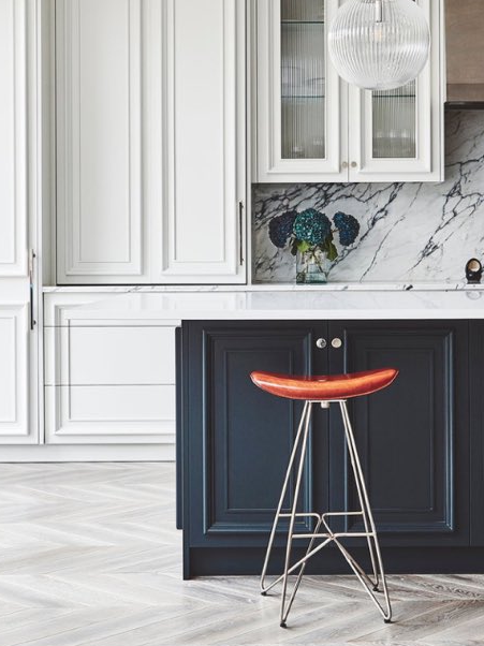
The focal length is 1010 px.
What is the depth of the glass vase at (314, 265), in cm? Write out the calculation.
Endpoints: (313, 251), (313, 284)
True span ≈ 17.8 cm
Span in the image = 284 - 251 = 33 px
Distance = focal length * true span / span in the image = 1010 * 17.8 / 33 = 544.8 cm
